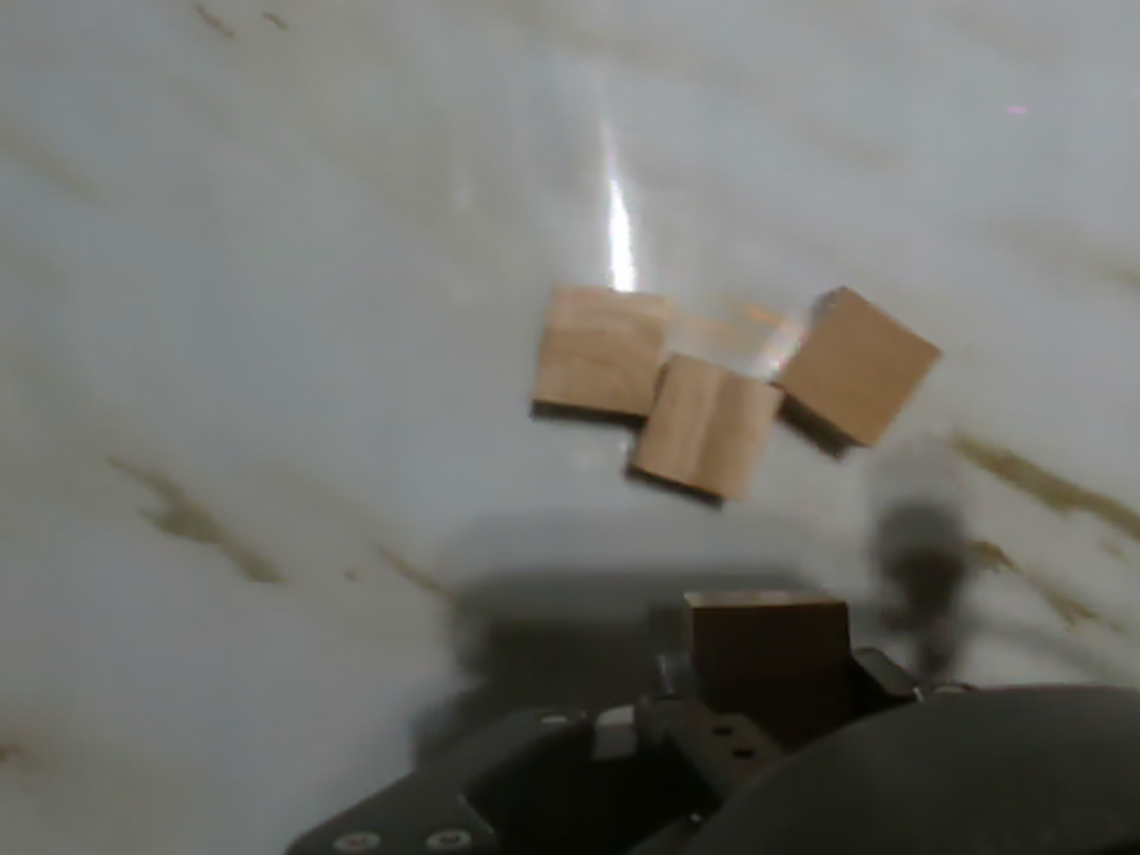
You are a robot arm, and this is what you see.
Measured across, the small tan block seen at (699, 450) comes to 2.8 cm.
